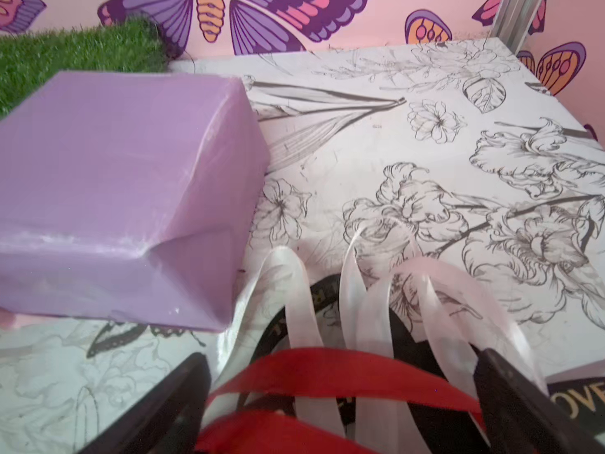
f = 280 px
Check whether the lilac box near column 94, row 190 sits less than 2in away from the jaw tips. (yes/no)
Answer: No
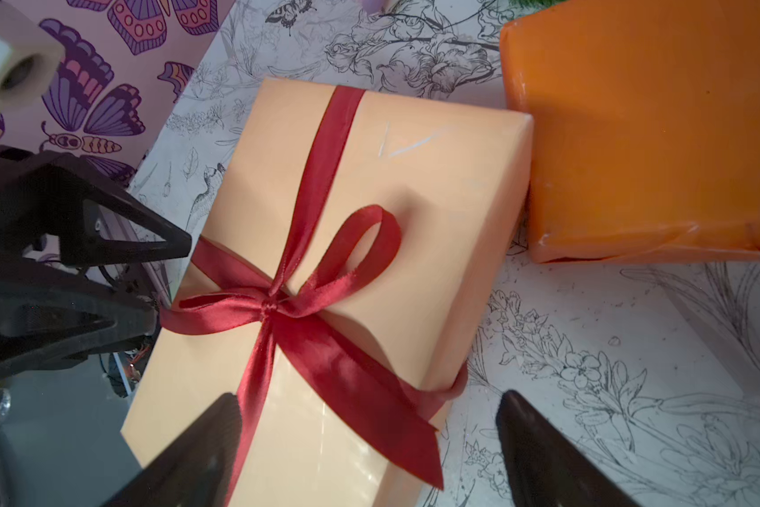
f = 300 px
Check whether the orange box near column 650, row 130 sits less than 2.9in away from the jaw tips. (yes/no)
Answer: No
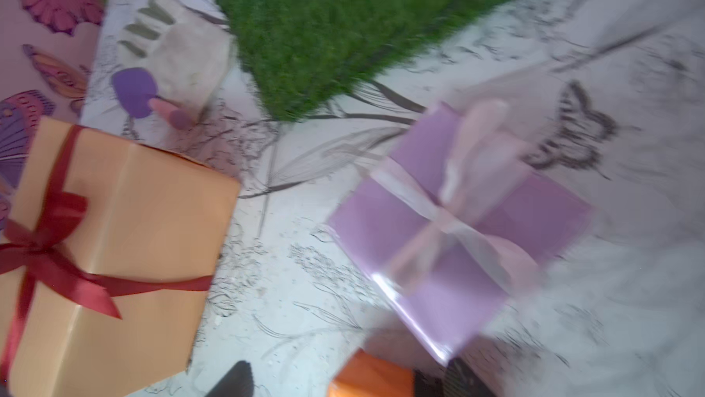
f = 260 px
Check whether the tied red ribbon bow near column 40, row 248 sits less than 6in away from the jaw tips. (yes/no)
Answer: No
